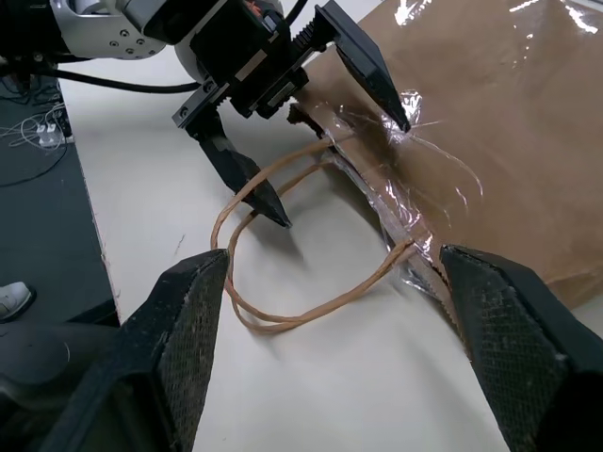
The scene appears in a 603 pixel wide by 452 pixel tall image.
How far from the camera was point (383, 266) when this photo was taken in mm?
191

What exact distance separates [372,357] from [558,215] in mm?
105

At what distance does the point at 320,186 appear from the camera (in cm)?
24.1

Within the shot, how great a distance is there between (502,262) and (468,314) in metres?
0.015

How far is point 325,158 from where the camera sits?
0.234 meters

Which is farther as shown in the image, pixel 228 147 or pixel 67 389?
pixel 67 389

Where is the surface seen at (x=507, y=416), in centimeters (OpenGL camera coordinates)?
(4.1, -3.7, -7.2)

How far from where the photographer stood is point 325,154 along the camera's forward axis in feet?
0.763

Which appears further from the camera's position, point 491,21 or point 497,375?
point 491,21

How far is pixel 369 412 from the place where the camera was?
0.515 ft

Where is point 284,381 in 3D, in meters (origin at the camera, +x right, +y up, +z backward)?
(-0.005, -0.069, -0.166)

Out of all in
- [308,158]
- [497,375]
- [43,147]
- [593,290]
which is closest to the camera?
[497,375]

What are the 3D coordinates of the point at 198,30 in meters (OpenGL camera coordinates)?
(-0.049, 0.099, -0.183)

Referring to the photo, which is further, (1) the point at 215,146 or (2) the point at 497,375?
(1) the point at 215,146

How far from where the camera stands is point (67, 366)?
0.310 meters

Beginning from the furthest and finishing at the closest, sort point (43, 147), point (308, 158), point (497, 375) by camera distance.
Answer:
point (43, 147) > point (308, 158) > point (497, 375)

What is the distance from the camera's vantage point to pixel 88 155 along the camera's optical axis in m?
0.270

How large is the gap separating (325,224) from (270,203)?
0.152 ft

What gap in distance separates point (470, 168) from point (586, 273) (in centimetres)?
6.8

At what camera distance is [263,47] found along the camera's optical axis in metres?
0.186

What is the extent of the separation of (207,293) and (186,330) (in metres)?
0.016

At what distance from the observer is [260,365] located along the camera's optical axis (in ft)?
0.558

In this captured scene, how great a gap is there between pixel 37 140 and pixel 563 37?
1622 millimetres
